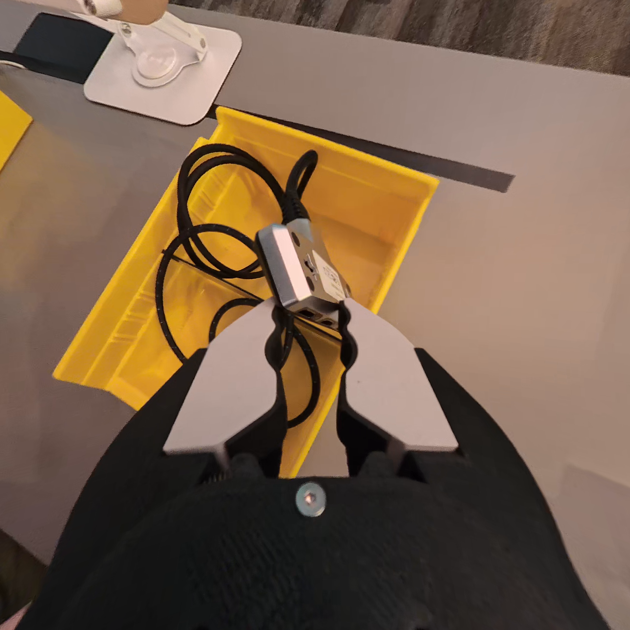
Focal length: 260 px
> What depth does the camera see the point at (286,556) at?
Approx. 4.3 cm.
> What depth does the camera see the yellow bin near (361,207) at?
Approx. 27.0 cm.
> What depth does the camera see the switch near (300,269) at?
Approx. 11.3 cm.
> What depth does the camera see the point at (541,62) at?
Approx. 109.4 cm.
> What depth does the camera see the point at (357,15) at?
Approx. 128.6 cm.
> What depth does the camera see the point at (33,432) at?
Approx. 32.4 cm.
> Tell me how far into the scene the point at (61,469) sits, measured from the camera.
Approx. 31.1 cm.
